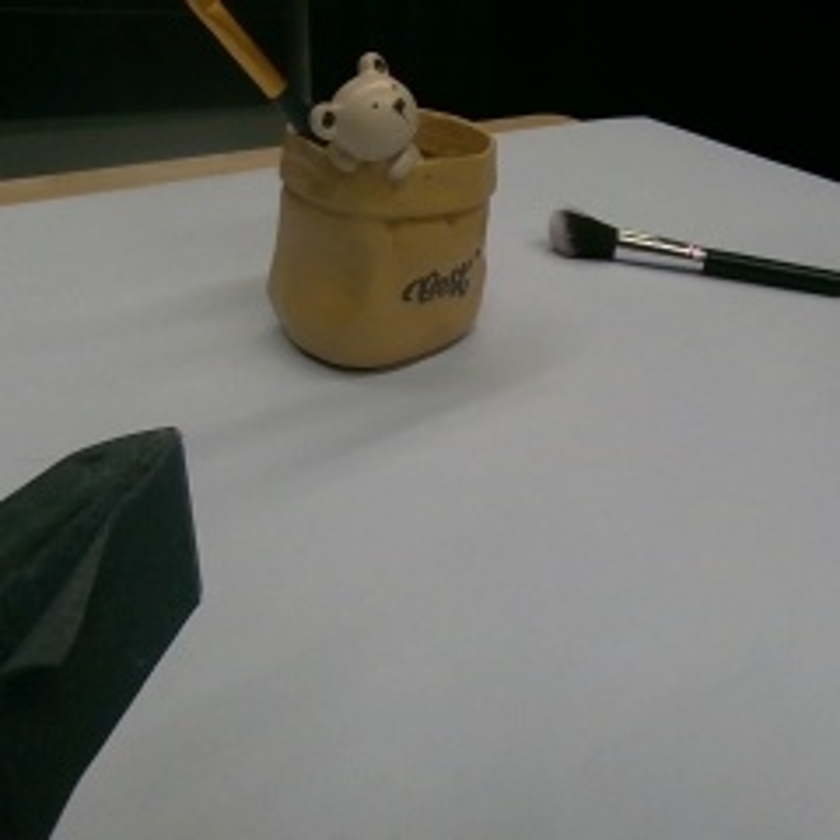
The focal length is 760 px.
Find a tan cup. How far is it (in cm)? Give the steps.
Position in the image: (379, 243)
Edges: (278, 228), (484, 247)
Size in pixels = √((484 - 278)² + (247 - 228)²) = 207 px
Physical size ≈ 7.5 cm
Depth = focal length × physical size / size in pixels = 760 × 7.5 / 207 = 27.5 cm
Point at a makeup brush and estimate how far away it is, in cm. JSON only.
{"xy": [586, 236], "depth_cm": 38.3}
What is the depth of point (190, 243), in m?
0.36
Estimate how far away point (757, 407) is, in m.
0.29
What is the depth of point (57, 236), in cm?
35.4
